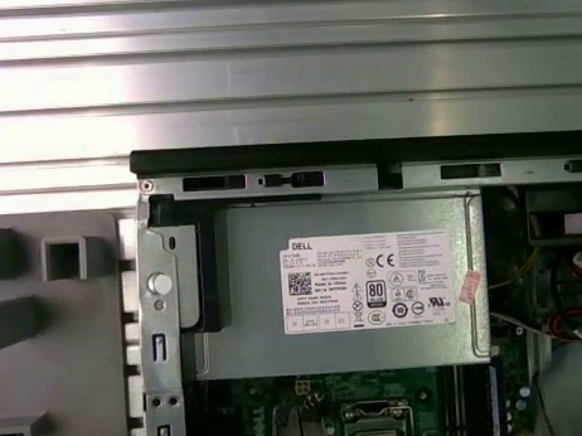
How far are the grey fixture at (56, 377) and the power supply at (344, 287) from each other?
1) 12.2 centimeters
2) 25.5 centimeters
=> 2
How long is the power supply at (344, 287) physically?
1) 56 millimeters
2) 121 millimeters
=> 2
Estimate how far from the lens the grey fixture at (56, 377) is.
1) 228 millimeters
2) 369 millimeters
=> 2
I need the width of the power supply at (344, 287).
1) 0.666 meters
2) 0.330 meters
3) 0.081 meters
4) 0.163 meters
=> 3
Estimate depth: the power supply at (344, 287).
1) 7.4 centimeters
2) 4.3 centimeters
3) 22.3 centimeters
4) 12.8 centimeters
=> 3
